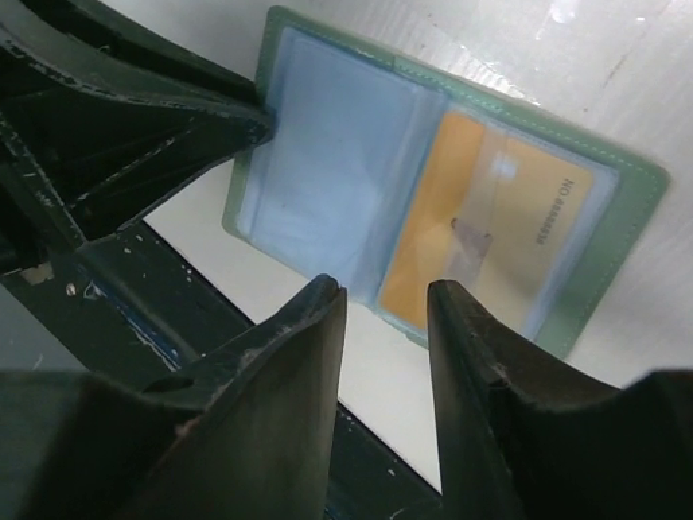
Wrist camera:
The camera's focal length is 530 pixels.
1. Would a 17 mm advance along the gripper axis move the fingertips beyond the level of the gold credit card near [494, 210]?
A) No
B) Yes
A
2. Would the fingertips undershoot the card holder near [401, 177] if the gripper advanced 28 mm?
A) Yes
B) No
A
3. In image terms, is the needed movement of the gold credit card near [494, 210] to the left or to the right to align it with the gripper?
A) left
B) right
A
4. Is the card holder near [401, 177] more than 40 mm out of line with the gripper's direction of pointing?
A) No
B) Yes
A
